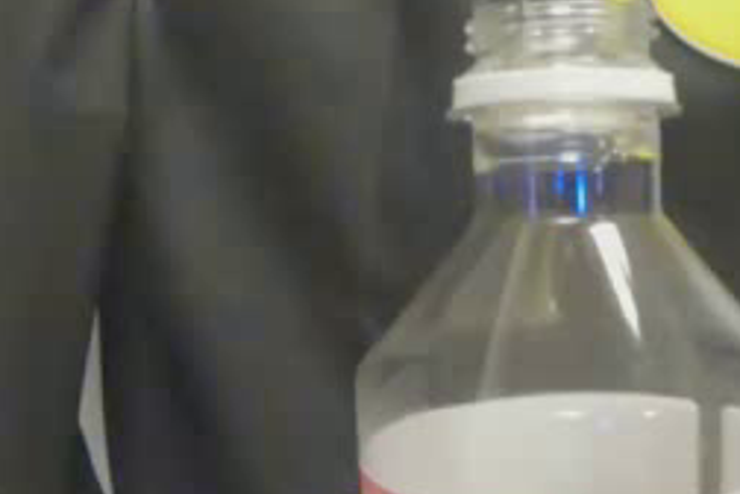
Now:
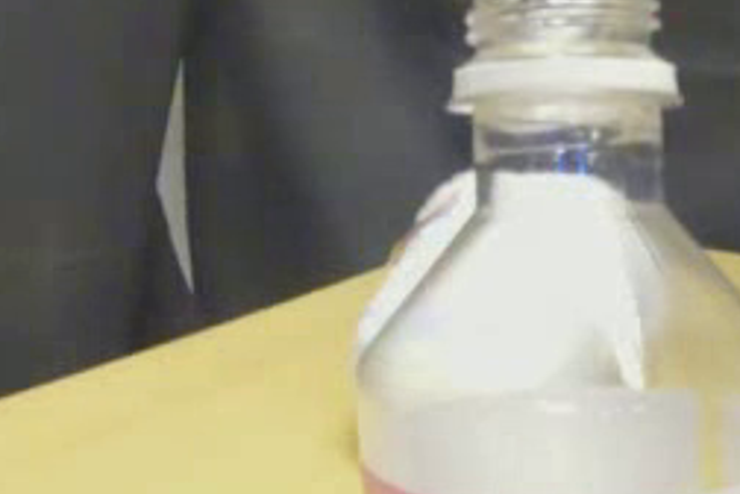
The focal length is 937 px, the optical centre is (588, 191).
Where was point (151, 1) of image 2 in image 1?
[64, 235]
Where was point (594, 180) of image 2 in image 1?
moved
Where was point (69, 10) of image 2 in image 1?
out of view
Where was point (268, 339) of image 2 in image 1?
out of view
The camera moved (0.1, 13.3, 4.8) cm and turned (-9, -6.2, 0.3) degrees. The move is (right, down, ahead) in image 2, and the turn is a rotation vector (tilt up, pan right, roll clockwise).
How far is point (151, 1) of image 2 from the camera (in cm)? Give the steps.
Same point in image 1: (64, 235)
Lens distortion: too large to triangulate
Estimated depth ~ 86.7 cm
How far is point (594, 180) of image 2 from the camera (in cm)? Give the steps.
Same point in image 1: it moved, so can't triangulate
Estimated depth ~ 11.4 cm
